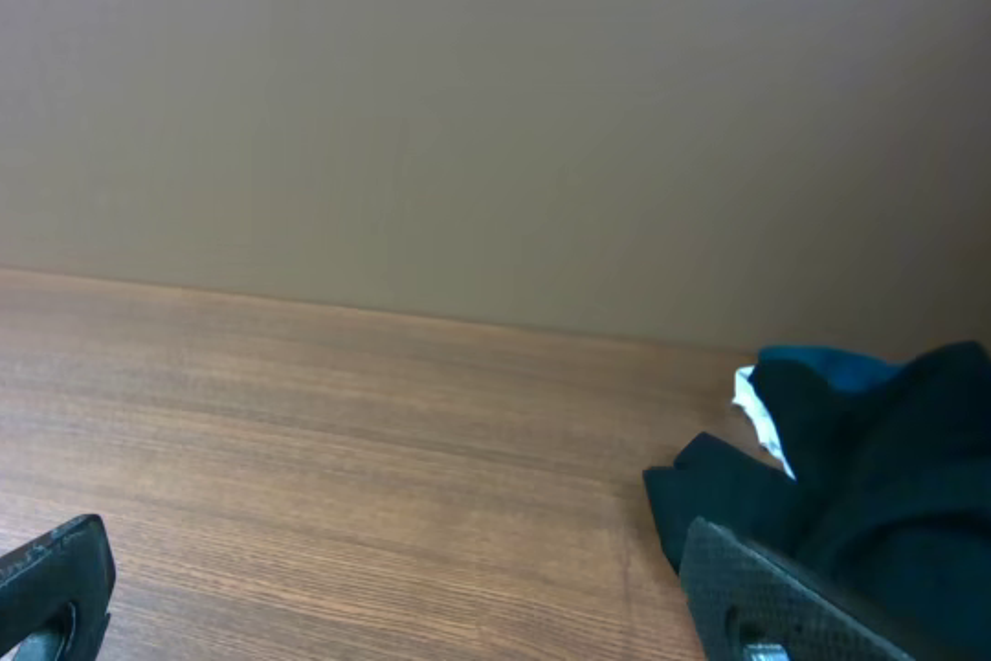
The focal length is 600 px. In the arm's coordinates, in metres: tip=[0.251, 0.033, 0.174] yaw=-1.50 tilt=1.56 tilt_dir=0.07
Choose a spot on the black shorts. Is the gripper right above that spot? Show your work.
Black shorts: pixel (876, 461)
Spot straight below the gripper: below the picture
Error right in the picture ≈ 0.287 m
Error up in the picture ≈ 0.222 m
Picture right, in the arm's axes = (cos(yaw), sin(yaw)) = (cos(-1.50), sin(-1.50)) = (0.071, -0.997)
Picture up, in the arm's axes = (-sin(yaw), cos(yaw)) = (0.997, 0.071)
Move = error right * picture right + error up * picture up = 0.287 * (0.071, -0.997) + 0.222 * (0.997, 0.071) = (0.242, -0.270) m
Target = tip + move = (0.251, 0.033) + (0.242, -0.270) = (0.493, -0.237) m
Distance to move = sqrt(0.242^2 + (-0.270)^2) = 0.363 m
Lined up (within 0.02 m)? 0.363 >= 0.02, so no
